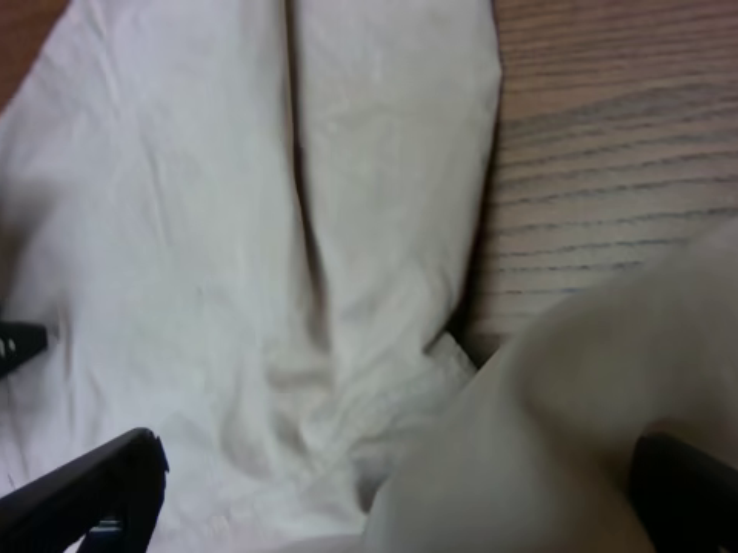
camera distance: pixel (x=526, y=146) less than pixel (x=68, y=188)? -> Yes.
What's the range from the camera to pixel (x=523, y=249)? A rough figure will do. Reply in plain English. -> The range from the camera to pixel (x=523, y=249) is 0.20 metres.
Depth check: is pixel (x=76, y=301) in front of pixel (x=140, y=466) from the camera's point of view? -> No.
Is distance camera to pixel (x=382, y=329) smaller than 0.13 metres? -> No.
